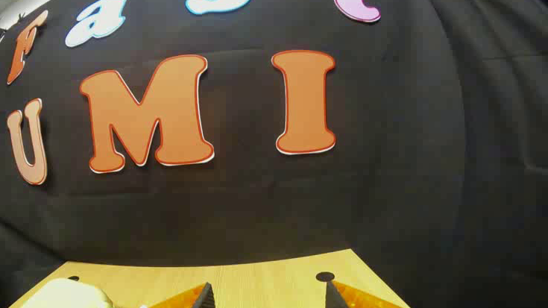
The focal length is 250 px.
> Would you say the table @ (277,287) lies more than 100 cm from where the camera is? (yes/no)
No.
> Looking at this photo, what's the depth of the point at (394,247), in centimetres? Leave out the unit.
68.2
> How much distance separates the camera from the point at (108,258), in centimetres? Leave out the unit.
58.3
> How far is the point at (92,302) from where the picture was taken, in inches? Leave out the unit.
10.6
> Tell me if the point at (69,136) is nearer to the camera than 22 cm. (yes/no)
No.
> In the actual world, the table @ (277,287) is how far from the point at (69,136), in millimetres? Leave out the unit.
755
